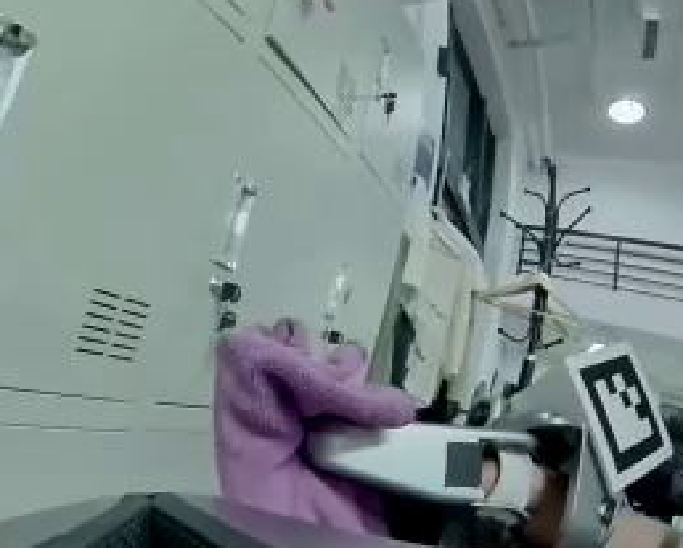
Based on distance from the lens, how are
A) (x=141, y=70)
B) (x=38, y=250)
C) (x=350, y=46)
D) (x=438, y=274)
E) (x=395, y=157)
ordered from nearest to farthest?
(x=38, y=250) < (x=141, y=70) < (x=350, y=46) < (x=395, y=157) < (x=438, y=274)

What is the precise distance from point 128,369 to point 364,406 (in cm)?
27.5

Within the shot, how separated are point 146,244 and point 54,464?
22.5 cm

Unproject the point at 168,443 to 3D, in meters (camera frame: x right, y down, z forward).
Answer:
(-0.179, 0.192, 0.394)

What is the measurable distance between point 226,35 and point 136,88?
0.489 ft

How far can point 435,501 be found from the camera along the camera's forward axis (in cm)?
16.6

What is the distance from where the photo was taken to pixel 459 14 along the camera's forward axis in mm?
4238

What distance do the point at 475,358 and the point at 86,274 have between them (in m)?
1.793

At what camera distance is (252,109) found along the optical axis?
1.495ft

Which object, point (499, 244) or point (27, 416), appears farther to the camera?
point (499, 244)

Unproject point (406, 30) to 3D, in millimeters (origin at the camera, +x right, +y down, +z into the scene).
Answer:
(187, -559, 935)

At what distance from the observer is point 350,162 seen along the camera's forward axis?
0.699 metres

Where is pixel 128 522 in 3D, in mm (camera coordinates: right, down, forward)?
(-46, 61, 76)

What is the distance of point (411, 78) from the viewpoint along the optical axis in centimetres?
96.4

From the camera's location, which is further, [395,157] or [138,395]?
[395,157]

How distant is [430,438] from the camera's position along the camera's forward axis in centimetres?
17.4

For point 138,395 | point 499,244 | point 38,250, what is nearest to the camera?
point 38,250

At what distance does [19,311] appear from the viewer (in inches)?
8.94

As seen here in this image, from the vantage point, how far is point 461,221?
4.512 metres

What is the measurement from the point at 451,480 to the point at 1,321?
296mm

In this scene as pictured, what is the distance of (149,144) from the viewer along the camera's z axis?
1.068 feet

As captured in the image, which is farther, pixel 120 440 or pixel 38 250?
pixel 120 440

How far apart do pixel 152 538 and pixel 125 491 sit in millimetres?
351
